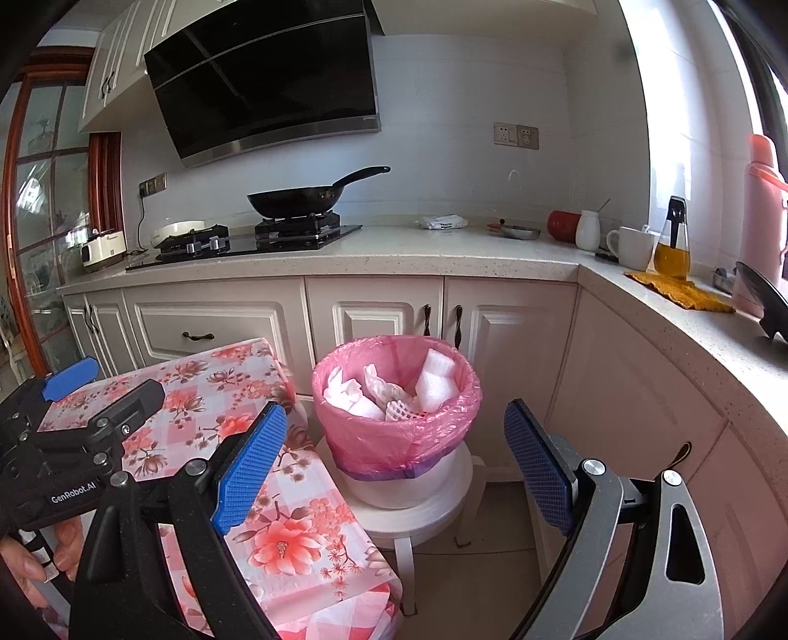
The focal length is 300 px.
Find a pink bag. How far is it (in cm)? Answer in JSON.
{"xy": [370, 450], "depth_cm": 34.3}
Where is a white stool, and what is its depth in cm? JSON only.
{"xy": [398, 529], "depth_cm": 40.2}
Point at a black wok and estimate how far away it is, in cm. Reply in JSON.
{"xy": [288, 203], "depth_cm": 75.4}
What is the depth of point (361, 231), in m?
0.91
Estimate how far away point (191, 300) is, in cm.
68.2
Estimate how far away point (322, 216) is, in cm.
82.1
